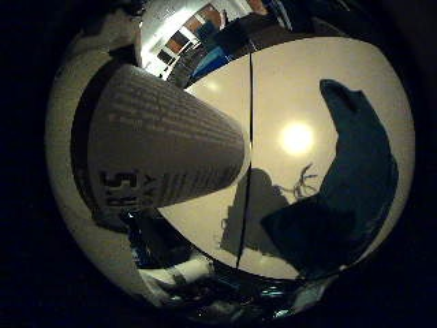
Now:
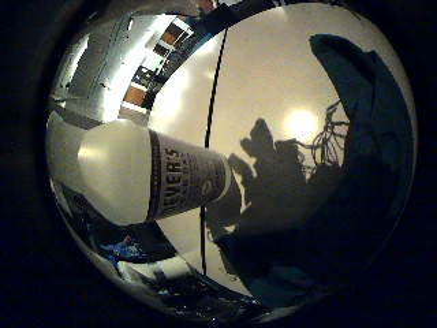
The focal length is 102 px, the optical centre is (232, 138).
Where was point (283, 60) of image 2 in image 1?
[302, 96]
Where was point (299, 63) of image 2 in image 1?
[312, 100]
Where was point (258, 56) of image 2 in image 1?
[284, 90]
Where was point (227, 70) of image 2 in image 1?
[260, 95]
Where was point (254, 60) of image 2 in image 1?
[282, 93]
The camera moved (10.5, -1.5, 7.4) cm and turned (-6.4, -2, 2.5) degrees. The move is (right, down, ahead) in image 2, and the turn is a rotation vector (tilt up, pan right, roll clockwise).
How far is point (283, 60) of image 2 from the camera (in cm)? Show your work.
Same point in image 1: (302, 96)
Lens distortion: too large to triangulate
Depth by eye ≈ 13.3 cm
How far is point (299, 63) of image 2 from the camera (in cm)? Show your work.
Same point in image 1: (312, 100)
Lens distortion: too large to triangulate
Depth by eye ≈ 11.6 cm
